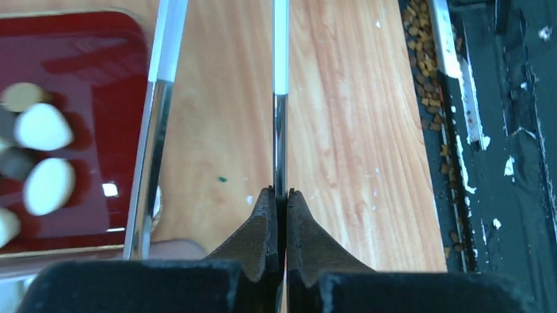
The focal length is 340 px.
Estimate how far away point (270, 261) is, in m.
0.077
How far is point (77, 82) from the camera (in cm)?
25.3
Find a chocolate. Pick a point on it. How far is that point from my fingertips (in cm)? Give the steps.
Where the fingertips would meet: pixel (283, 197), depth ≈ 14.9 cm
Chocolate: pixel (15, 162), depth ≈ 23.5 cm
Forward = object depth - fingertip depth = 23.5 - 14.9 = 8.6 cm
Right of the fingertips ≈ -18.7 cm
Down from the fingertips ≈ -1.4 cm
Total distance = √(forward² + right² + down²) = √(8.6² + (-18.7)² + (-1.4)²) = 20.6 cm
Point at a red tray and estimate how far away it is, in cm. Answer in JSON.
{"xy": [76, 52], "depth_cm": 25.4}
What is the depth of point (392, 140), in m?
0.258
